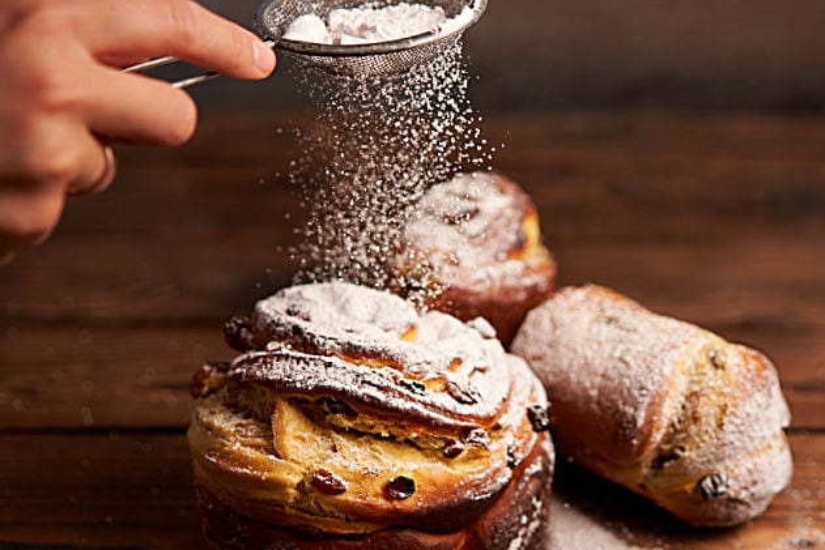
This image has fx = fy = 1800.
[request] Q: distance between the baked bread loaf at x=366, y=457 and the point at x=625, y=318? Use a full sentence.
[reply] As the crow flies, the baked bread loaf at x=366, y=457 to the point at x=625, y=318 is 152 mm.
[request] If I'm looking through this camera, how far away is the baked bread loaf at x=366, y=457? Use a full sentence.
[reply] The depth of the baked bread loaf at x=366, y=457 is 646 mm.
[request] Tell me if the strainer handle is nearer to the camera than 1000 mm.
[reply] Yes.
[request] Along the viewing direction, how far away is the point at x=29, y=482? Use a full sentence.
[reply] The camera sees the point at x=29, y=482 at a depth of 755 mm.
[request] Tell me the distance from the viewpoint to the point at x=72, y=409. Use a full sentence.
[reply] The estimated depth of the point at x=72, y=409 from the camera is 808 mm.
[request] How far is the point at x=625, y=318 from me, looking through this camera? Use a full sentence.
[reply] The distance from the camera to the point at x=625, y=318 is 749 mm.
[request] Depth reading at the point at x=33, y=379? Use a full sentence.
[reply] The camera sees the point at x=33, y=379 at a depth of 832 mm.
